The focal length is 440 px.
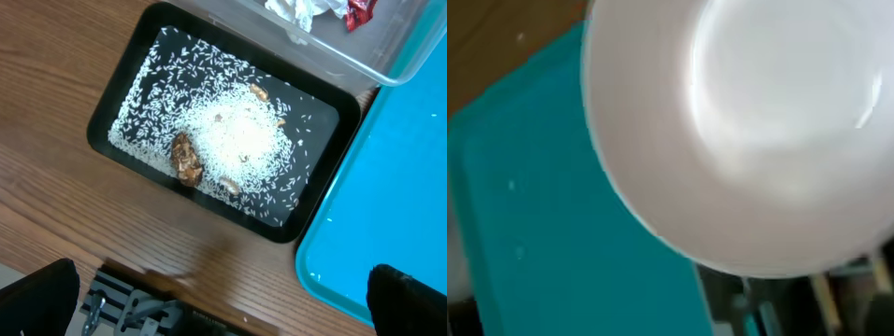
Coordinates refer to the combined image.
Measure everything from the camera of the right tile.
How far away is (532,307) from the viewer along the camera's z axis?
40.6cm

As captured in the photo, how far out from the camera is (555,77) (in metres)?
0.360

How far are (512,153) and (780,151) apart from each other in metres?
0.311

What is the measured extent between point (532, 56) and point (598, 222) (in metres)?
0.160

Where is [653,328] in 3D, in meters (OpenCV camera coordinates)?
(-0.013, 0.118, 0.325)

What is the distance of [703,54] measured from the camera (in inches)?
6.47

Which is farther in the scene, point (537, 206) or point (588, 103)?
point (537, 206)

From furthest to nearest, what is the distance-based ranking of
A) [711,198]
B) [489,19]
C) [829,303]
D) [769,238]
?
[489,19], [829,303], [711,198], [769,238]

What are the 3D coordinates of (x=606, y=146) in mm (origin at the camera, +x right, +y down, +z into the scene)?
(-23, -8, 156)

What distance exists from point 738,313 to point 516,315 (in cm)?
30.9

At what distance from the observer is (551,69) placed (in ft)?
1.178

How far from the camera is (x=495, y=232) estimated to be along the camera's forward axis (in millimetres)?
431

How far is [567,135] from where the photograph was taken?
359 mm

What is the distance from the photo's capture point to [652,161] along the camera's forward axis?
160 mm

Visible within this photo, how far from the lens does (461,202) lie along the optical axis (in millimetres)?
445

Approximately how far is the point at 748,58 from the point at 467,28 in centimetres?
37.9

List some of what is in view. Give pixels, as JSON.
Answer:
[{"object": "small white bowl", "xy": [785, 89]}]

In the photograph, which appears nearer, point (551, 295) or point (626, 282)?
point (626, 282)
